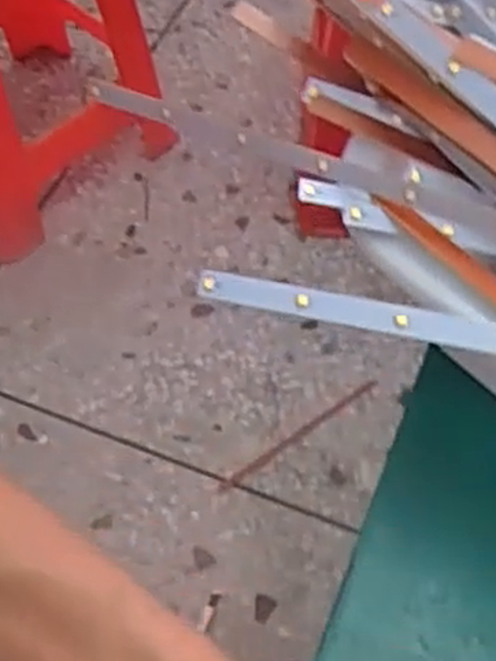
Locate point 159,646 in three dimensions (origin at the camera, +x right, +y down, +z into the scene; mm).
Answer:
(-27, 95, 294)

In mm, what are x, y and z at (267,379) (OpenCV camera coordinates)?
(26, 66, 1295)

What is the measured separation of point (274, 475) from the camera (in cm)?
121.3

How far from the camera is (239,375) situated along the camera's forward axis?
4.253 ft

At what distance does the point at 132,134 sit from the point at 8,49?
1.055 feet

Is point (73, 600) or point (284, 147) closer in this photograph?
point (73, 600)

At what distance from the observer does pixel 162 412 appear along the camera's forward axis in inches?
49.65

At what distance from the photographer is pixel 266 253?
1.41 m

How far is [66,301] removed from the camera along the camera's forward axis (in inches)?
54.85

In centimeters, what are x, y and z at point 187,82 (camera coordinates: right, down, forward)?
(-10.7, -43.5, 165.9)

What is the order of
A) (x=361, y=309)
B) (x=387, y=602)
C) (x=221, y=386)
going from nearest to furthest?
(x=361, y=309), (x=387, y=602), (x=221, y=386)

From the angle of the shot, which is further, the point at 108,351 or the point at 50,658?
the point at 108,351

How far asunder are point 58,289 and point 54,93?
0.43 metres

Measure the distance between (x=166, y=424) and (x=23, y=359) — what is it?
230 mm

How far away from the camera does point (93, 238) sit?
145.4cm

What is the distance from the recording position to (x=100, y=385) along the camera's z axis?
1293mm

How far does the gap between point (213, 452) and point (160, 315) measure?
23.3cm

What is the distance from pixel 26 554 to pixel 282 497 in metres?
0.89

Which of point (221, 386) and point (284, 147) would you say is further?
point (284, 147)

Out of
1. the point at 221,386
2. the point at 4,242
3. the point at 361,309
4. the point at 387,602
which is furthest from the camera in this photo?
the point at 4,242

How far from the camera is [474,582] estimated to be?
1.166 feet

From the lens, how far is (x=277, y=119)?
159.5 cm

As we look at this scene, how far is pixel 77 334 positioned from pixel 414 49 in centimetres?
107.7
